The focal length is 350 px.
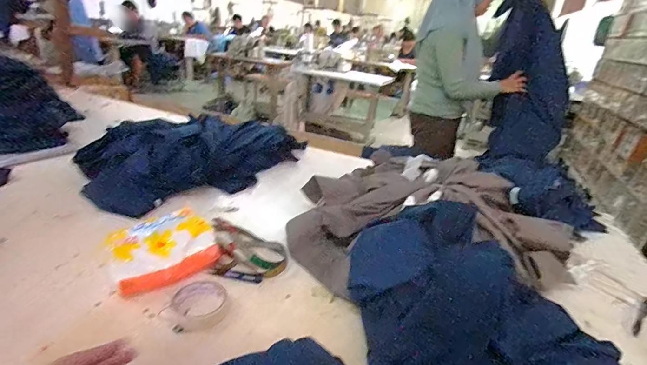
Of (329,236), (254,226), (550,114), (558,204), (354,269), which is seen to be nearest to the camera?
(354,269)

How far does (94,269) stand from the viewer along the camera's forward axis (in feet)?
2.105

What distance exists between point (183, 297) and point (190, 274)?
2.32 inches

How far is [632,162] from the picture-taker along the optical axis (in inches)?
83.57

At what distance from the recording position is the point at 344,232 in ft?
2.468

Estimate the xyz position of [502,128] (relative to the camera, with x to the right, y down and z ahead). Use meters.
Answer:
(0.878, -0.263, 1.718)

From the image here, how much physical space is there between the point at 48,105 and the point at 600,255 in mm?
1905

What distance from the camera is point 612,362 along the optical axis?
496 mm

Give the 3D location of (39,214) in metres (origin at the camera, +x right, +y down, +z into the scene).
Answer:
(-0.645, 0.072, 0.796)

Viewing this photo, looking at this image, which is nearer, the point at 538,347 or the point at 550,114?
the point at 538,347

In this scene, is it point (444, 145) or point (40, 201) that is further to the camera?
point (444, 145)

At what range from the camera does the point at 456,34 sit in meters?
1.526

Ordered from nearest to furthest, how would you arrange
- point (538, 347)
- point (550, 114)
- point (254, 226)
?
1. point (538, 347)
2. point (254, 226)
3. point (550, 114)

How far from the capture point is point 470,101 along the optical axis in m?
1.654

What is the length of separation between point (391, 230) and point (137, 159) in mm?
694

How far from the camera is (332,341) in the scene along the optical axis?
0.561 m

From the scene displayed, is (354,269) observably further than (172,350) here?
Yes

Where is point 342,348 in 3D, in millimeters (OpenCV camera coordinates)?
(30, 261, 551)

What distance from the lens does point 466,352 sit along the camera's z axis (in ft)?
1.604

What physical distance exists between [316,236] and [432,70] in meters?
1.195

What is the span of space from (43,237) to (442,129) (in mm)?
1600

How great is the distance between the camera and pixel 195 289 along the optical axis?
0.595m

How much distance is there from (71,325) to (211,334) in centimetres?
21.2
